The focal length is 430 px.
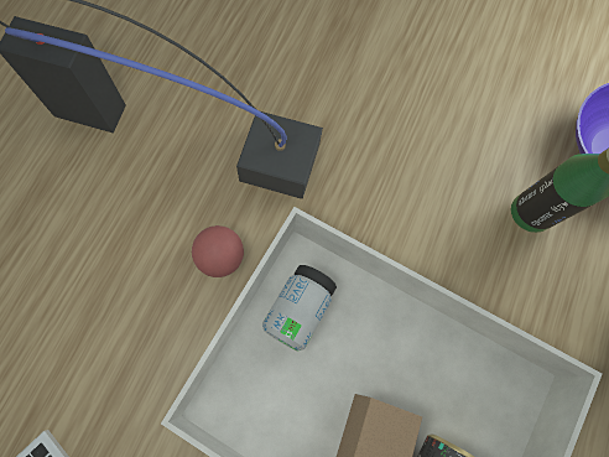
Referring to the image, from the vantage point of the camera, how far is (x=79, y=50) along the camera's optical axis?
1.229 feet

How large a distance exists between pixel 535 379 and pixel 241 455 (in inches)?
15.24

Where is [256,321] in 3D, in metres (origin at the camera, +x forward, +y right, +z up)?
(0.570, -0.065, -0.125)

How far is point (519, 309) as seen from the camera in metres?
0.60

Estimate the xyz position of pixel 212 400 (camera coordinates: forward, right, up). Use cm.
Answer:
(53.3, -11.9, -22.1)

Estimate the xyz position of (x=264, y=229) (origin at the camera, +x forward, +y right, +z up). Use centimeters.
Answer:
(61.6, -5.9, -0.2)

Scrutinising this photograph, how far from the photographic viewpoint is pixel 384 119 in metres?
0.69

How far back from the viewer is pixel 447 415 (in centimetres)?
54.9

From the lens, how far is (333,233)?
1.780 ft

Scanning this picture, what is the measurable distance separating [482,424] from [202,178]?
500 mm

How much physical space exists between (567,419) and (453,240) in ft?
0.82

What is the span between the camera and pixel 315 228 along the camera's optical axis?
1.842ft

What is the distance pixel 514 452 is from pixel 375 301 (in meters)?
0.25

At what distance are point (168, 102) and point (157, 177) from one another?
5.09 inches

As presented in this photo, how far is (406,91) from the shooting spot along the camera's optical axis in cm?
70.6

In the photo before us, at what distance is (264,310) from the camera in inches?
22.67

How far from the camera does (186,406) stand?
20.55 inches
